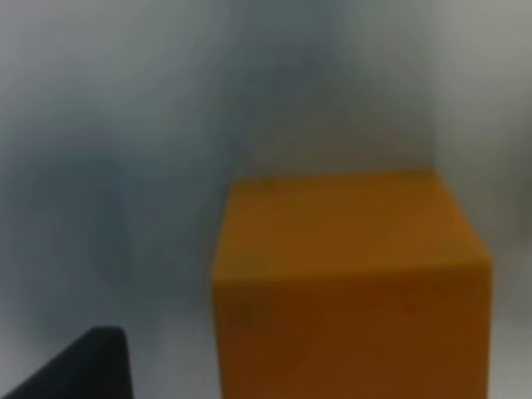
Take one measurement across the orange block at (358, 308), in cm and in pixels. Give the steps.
Actual size: about 4.0 cm
Edges: (214, 308), (489, 308)
Size in the image = 489 - 214 = 275 px
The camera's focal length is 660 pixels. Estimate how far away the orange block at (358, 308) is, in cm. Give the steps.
Depth = focal length * actual size / size in the image = 660 * 4.0 / 275 = 9.6 cm
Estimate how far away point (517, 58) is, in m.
0.126
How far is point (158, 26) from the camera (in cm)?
12.0
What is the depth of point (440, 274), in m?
0.096
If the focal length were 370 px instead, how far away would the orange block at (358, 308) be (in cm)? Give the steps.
Depth = focal length * actual size / size in the image = 370 * 4.0 / 275 = 5.4 cm
